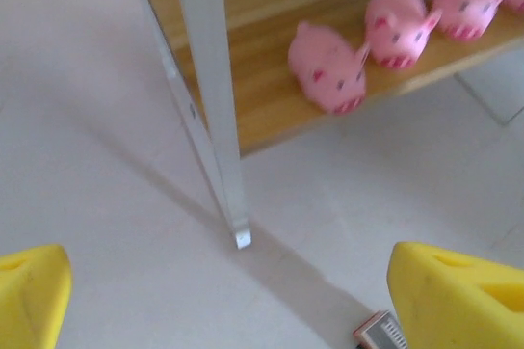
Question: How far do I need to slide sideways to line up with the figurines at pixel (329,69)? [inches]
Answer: Right: 1.9 inches.

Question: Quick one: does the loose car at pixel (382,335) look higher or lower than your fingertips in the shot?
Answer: Lower.

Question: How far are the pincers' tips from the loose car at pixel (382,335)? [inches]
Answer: About 8.4 inches.

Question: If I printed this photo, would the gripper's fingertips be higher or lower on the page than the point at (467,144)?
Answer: Lower.

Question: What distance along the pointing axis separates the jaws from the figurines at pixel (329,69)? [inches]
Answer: About 4.1 inches.

